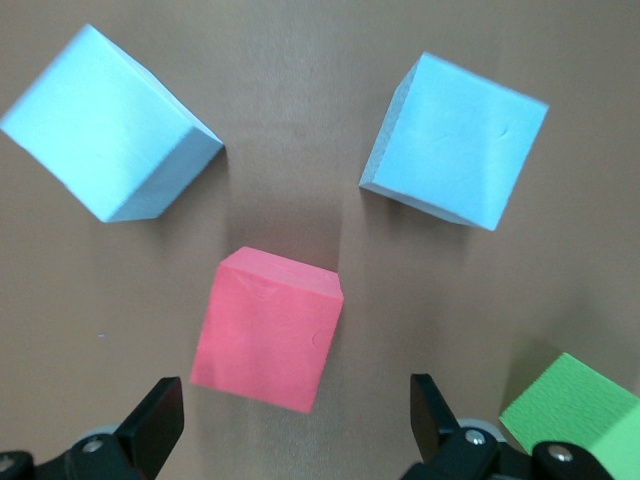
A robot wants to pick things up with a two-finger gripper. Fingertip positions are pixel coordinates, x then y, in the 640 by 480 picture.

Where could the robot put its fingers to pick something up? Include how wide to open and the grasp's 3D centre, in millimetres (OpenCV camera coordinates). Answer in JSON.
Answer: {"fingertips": [[198, 299], [346, 340]], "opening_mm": 82, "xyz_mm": [-27, 42, 208]}

